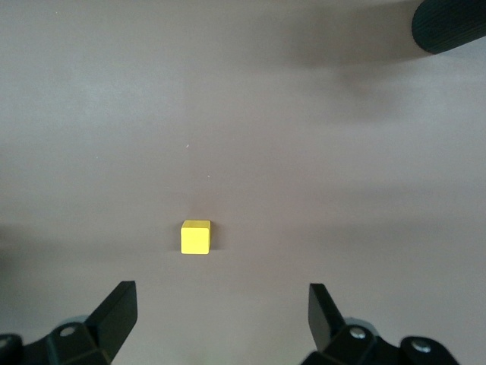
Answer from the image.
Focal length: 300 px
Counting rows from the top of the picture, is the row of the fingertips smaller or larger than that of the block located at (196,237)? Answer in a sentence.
The row number is larger for the fingertips.
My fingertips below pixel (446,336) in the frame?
No.
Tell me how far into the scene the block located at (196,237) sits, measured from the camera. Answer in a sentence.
The camera is 52.6 centimeters from the block located at (196,237).
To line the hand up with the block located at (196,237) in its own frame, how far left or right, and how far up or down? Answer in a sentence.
To center the block located at (196,237) on the tool axis, the gripper moves 7.3 centimeters left and 7.8 centimeters down.
